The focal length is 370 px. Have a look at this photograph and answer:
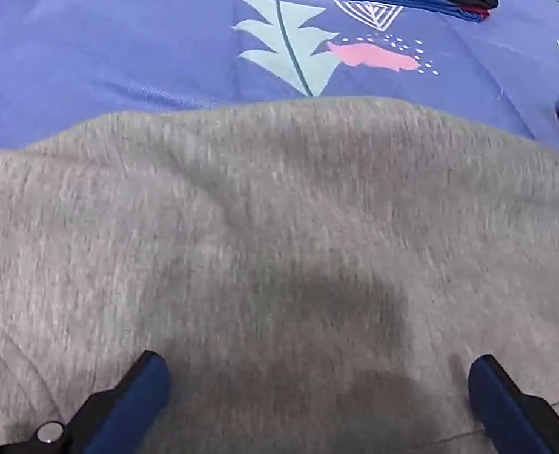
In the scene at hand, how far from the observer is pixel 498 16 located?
421 millimetres

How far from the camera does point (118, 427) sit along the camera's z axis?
2.99 inches

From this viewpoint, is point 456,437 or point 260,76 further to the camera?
point 260,76

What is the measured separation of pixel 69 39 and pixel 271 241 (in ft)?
0.940

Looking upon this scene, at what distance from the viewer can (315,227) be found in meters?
0.141

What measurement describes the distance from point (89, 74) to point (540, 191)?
308 millimetres

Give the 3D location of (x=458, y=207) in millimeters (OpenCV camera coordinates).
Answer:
(83, -10, 160)

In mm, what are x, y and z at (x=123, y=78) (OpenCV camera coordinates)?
(-113, -107, 237)

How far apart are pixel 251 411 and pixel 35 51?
0.338 meters

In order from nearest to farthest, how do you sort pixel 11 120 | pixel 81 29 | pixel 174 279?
1. pixel 174 279
2. pixel 11 120
3. pixel 81 29

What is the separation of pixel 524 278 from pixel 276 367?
126 millimetres

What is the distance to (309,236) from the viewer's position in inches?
5.44

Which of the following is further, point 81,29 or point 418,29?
point 418,29

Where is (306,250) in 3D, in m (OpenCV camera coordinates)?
(0.010, 0.009, 0.135)

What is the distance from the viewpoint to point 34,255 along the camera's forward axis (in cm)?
11.3

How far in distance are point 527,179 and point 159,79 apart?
23.9 centimetres

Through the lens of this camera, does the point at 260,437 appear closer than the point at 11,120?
Yes

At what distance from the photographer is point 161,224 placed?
130mm

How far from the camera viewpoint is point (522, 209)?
16.5cm

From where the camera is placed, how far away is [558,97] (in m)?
0.330

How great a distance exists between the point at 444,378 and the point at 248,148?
0.116 metres

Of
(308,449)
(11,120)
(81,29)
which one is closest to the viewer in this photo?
(308,449)

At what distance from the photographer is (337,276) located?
13.3 centimetres
